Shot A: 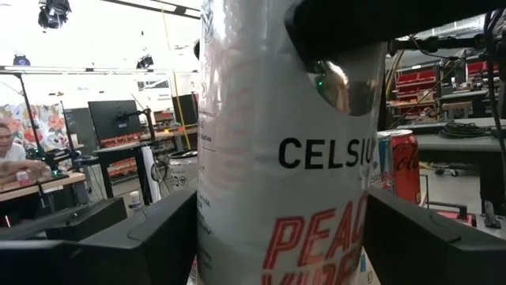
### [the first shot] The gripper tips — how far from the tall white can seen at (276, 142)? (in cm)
4.8 cm

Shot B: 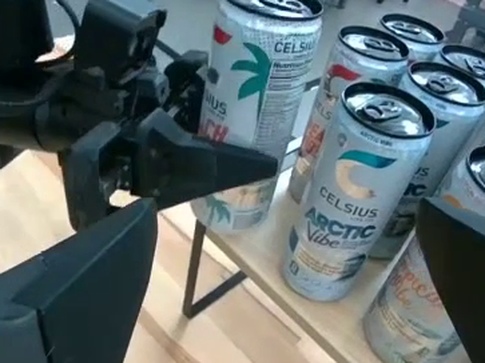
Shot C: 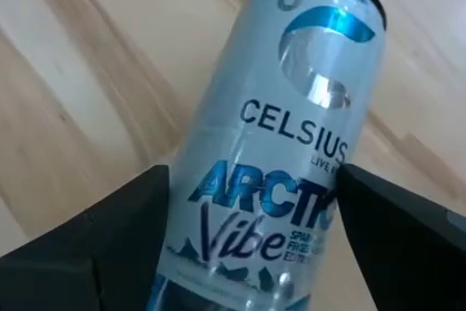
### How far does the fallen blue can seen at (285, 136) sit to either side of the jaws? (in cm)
right by 0.5 cm

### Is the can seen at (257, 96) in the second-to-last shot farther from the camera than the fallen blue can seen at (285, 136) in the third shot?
yes

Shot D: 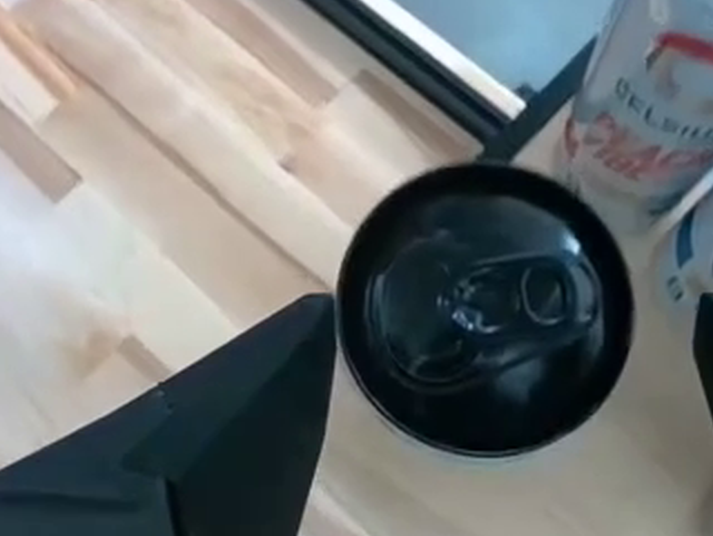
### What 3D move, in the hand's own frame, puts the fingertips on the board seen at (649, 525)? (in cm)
right by 5.7 cm, then down by 14.6 cm, then forward by 11.0 cm

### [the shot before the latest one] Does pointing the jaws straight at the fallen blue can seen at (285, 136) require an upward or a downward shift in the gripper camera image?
up

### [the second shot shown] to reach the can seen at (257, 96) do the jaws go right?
no

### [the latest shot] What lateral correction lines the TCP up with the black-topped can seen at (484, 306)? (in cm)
left by 0.7 cm

